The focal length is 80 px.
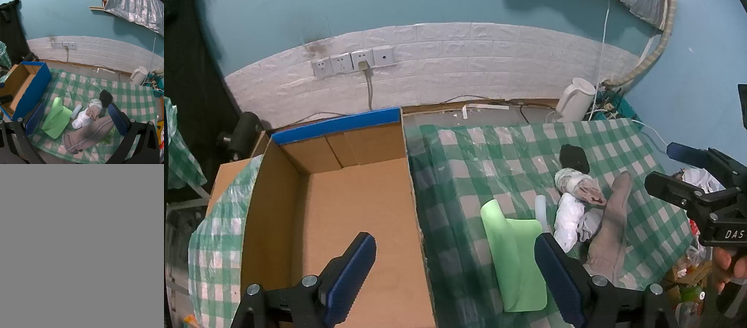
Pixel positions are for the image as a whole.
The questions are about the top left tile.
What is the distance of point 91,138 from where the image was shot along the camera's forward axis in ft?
0.599

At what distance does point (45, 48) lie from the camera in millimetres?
947

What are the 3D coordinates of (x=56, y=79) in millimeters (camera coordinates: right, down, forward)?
(-134, -15, 404)

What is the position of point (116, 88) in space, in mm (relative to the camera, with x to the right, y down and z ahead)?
(176, 32, 372)

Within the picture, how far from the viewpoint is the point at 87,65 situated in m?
1.010

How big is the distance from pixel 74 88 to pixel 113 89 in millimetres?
197

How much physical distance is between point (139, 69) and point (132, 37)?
329 mm

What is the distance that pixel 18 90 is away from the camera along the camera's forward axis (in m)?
0.377

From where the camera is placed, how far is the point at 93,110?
24.5cm

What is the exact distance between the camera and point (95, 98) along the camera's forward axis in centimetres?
31.7

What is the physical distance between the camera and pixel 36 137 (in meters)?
0.213

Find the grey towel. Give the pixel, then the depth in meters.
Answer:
[89,131], 0.189 meters

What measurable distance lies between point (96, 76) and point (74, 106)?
2.135 feet

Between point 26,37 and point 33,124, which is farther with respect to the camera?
point 26,37

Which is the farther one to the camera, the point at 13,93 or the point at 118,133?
the point at 13,93

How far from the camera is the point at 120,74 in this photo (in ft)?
3.046

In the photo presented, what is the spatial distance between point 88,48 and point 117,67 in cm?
42.3
